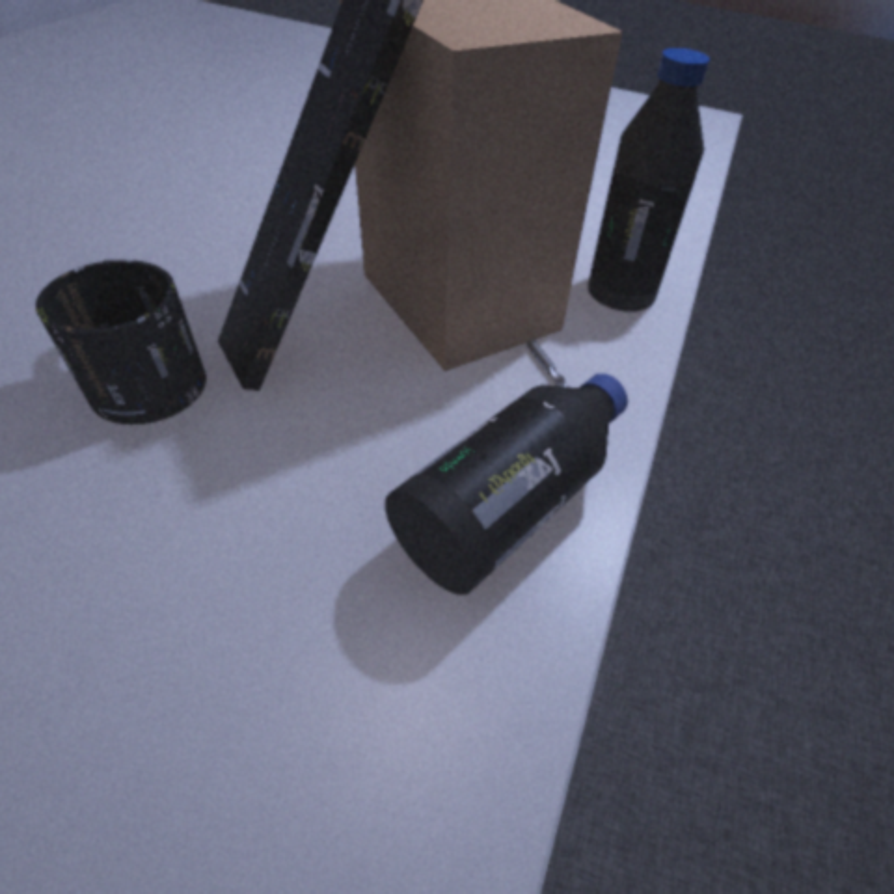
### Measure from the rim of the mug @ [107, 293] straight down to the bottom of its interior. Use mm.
69

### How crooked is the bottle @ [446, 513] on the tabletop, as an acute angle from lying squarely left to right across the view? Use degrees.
45

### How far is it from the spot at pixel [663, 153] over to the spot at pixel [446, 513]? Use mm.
295

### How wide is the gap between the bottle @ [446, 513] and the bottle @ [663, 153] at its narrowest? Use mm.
133

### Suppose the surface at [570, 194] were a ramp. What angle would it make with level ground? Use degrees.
90

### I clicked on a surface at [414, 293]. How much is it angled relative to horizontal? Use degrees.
90

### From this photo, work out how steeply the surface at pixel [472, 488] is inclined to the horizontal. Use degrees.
13

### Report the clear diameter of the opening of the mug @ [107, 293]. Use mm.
65

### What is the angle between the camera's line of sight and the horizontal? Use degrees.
48

